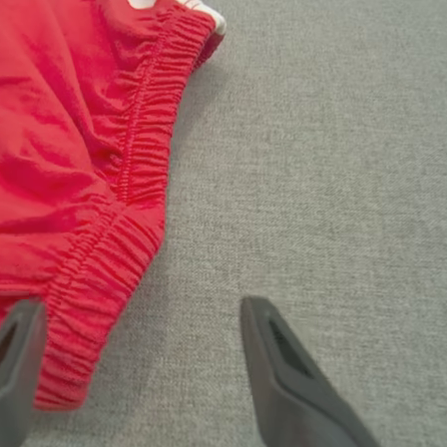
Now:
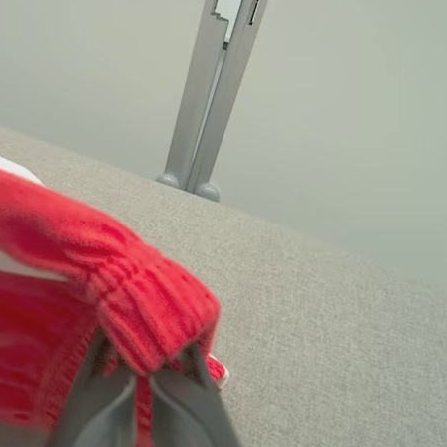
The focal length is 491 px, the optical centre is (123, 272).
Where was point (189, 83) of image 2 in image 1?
out of view
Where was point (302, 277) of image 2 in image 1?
out of view
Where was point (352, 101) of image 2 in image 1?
out of view
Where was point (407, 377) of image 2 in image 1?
[426, 26]
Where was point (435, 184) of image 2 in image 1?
out of view
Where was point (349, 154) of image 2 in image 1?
out of view
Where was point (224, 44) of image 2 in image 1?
out of view
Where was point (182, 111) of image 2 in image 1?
out of view
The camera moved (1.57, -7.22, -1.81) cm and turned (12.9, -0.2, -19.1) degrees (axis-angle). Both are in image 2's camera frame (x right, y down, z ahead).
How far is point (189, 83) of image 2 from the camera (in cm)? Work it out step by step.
Same point in image 1: out of view, so can't triangulate
Depth by eye ≈ 61.4 cm
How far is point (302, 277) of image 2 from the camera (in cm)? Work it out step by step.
Same point in image 1: out of view, so can't triangulate
Depth by eye ≈ 33.8 cm
